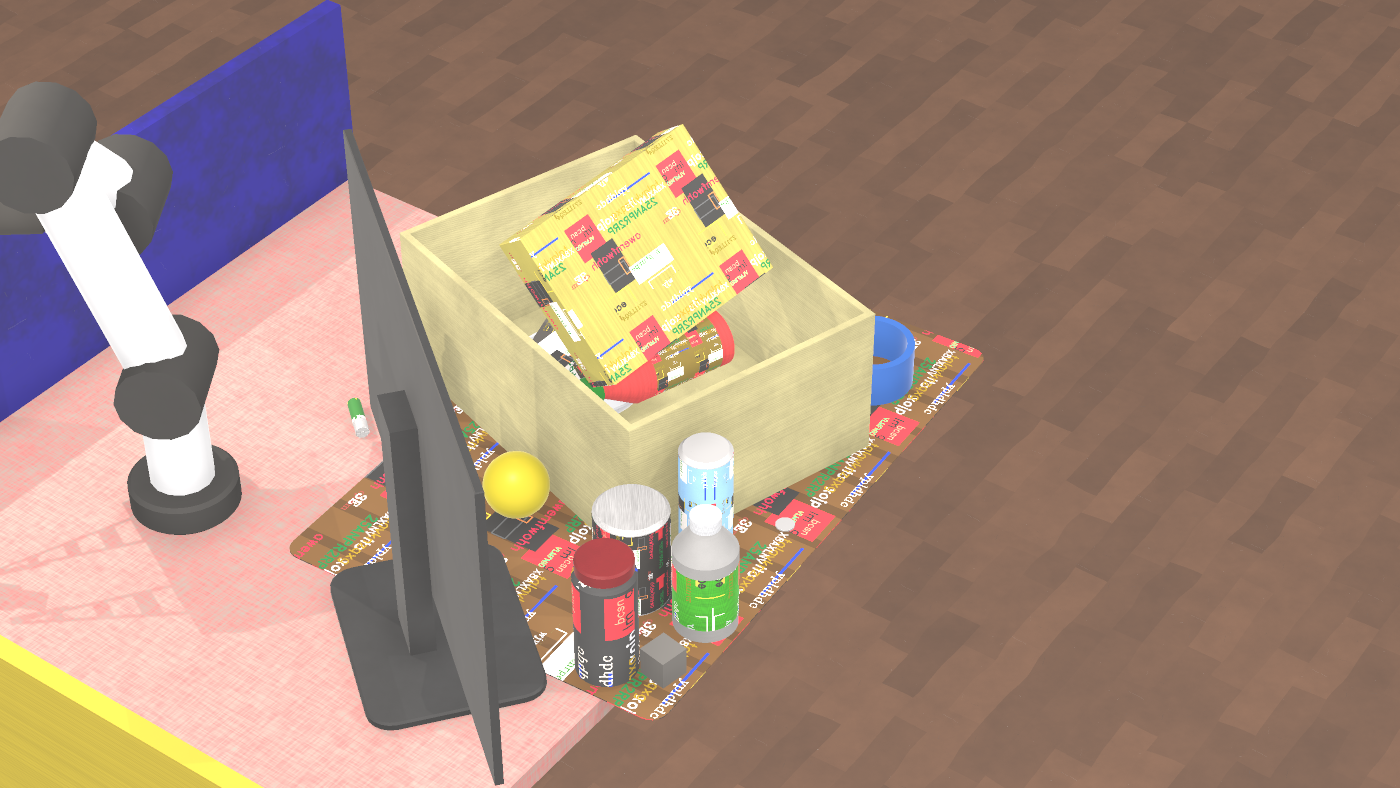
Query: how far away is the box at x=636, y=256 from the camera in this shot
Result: about 266 centimeters
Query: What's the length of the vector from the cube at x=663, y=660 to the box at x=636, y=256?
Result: about 42 centimeters
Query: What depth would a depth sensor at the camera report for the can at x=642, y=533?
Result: about 251 centimeters
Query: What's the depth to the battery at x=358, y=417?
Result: about 279 centimeters
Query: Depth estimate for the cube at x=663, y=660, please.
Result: about 249 centimeters
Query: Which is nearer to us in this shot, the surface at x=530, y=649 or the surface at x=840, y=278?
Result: the surface at x=530, y=649
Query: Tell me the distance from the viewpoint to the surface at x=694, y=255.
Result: about 269 centimeters
